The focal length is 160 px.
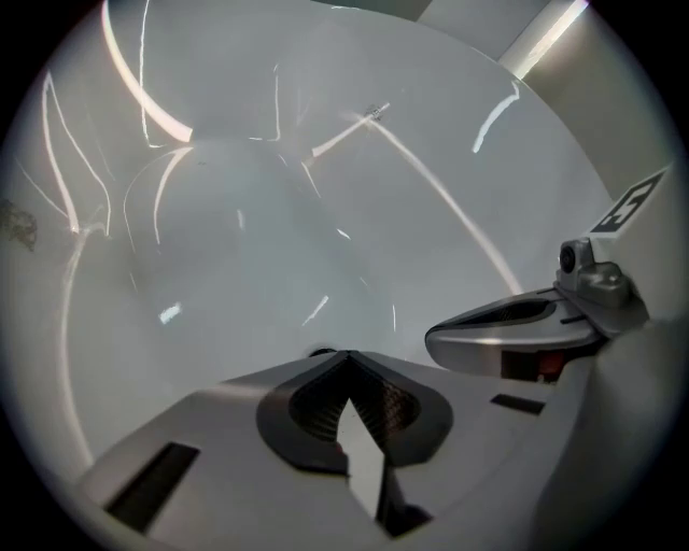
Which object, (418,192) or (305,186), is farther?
(305,186)

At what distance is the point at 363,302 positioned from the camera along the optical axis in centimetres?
28.9

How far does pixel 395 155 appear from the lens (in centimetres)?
23.1

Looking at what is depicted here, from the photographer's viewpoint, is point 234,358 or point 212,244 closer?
point 234,358

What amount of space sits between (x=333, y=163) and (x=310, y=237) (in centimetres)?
17.1

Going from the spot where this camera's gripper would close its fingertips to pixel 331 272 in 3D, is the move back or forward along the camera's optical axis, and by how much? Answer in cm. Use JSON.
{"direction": "forward", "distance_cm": 18.0}

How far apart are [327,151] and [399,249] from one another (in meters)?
0.263

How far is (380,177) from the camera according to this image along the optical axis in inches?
10.21

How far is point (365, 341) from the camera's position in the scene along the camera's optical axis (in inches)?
10.24

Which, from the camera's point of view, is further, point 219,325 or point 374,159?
point 374,159

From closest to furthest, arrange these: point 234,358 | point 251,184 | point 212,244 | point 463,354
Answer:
point 463,354 < point 234,358 < point 212,244 < point 251,184

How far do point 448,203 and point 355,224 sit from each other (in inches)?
6.77

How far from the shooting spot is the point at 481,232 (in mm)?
191

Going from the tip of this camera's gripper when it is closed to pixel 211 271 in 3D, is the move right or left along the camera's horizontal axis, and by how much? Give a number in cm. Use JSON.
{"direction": "left", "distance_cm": 20.7}

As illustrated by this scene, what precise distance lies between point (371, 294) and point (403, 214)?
0.154 meters

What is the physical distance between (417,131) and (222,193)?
0.372m

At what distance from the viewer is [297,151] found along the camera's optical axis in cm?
35.1

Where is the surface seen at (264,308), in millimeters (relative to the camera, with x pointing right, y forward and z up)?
(-117, 219, -50)

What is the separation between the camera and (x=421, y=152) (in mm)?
205

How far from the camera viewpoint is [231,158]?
1.012 feet

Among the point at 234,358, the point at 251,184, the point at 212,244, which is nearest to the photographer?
the point at 234,358

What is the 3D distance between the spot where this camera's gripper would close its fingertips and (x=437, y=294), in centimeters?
20.1

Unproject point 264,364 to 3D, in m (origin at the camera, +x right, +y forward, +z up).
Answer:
(-0.108, 0.187, -0.121)

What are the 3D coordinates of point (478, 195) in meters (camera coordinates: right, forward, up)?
(0.188, 0.177, 0.111)

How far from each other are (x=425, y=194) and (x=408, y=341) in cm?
25.2

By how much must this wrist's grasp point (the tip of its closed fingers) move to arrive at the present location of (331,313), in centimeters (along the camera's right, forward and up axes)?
(-3.1, 14.8, -1.2)

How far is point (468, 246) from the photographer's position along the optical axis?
20.6cm
